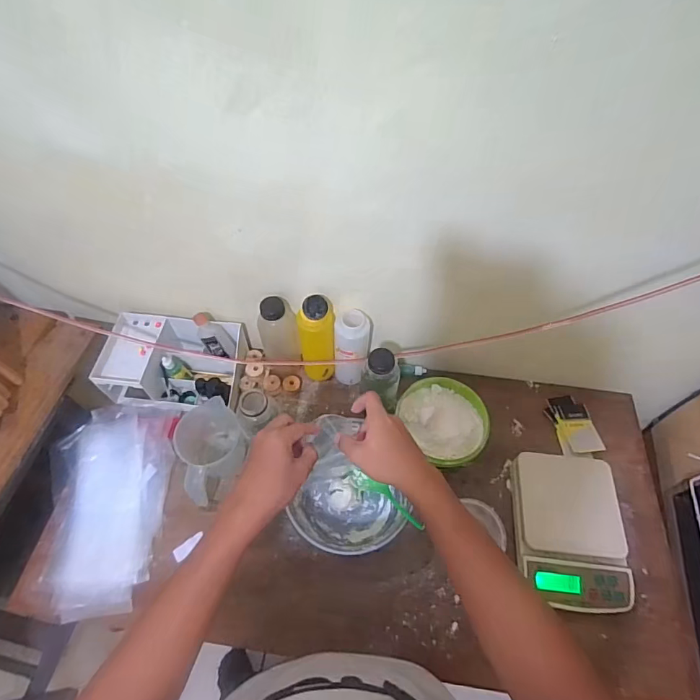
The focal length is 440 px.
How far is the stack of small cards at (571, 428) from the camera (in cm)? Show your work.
Opposite edges: (559, 396), (586, 455)
True size: about 11.8 cm
Apparent size = sqrt((586 - 559)^2 + (455 - 396)^2) = 65 px
Depth = focal length * true size / apparent size = 440 * 11.8 / 65 = 79.9 cm
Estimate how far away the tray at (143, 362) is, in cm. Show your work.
Opposite edges: (97, 356), (243, 370)
True size: about 27.3 cm
Apparent size = sqrt((243 - 97)^2 + (370 - 356)^2) = 147 px
Depth = focal length * true size / apparent size = 440 * 27.3 / 147 = 81.7 cm
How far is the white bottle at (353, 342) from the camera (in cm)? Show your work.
Opposite edges: (353, 308), (353, 385)
True size: about 13.6 cm
Apparent size = 385 - 308 = 77 px
Depth = focal length * true size / apparent size = 440 * 13.6 / 77 = 77.7 cm
